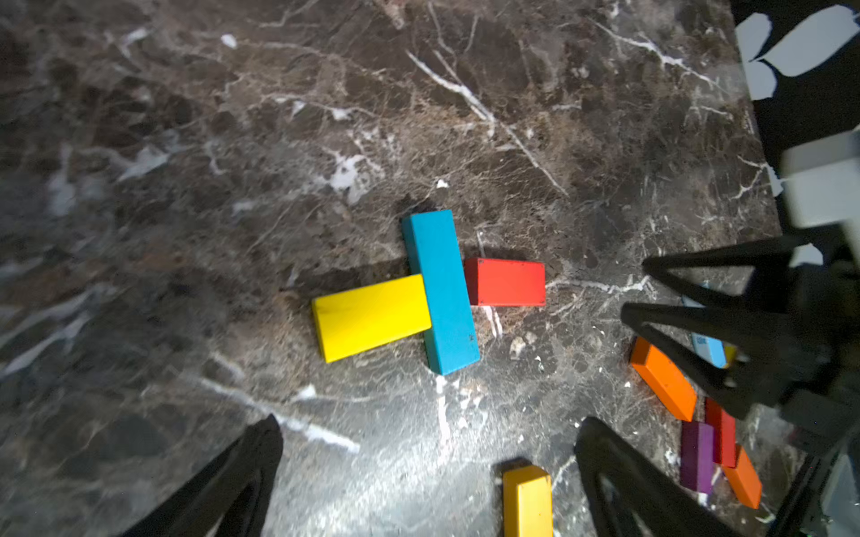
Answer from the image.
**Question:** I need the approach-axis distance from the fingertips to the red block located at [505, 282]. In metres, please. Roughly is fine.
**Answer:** roughly 0.11 metres

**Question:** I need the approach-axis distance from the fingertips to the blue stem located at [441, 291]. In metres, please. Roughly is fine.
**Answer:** roughly 0.09 metres

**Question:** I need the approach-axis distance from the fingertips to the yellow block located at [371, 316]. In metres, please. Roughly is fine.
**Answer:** roughly 0.07 metres

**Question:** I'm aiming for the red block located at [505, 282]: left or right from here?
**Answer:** right

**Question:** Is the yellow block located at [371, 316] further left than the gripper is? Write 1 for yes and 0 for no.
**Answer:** 1

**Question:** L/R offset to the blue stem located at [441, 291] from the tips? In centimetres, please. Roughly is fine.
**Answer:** right 1 centimetre

